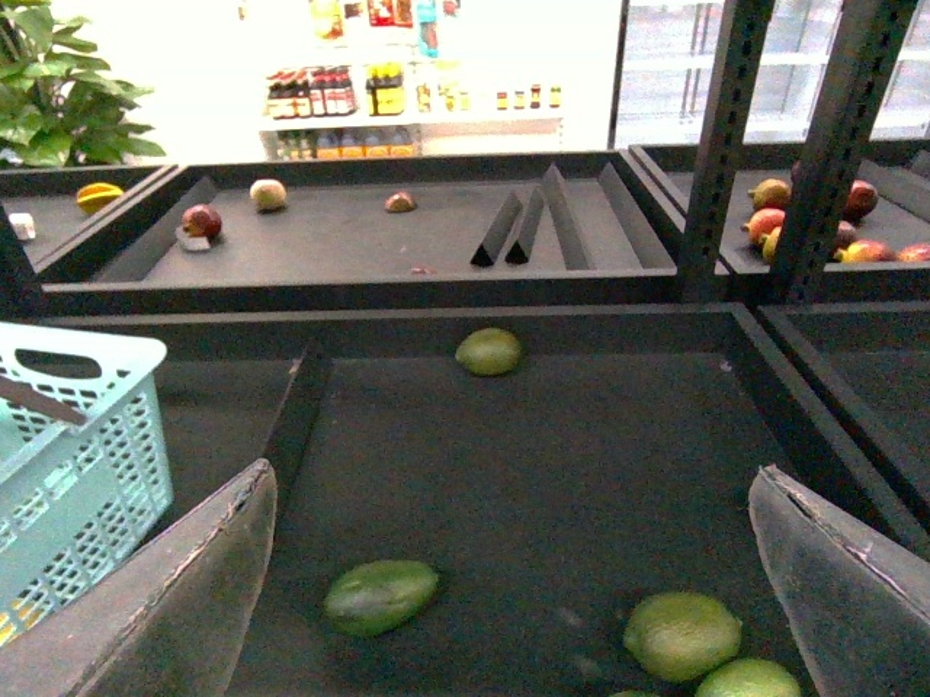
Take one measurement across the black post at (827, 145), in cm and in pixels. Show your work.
Real size ≈ 7.0 cm
Endpoints: (807, 138), (862, 157)
Apparent size = √((862 - 807)² + (157 - 138)²) = 58 px
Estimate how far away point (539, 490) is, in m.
0.64
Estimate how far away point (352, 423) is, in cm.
74.6
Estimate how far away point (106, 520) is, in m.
0.51
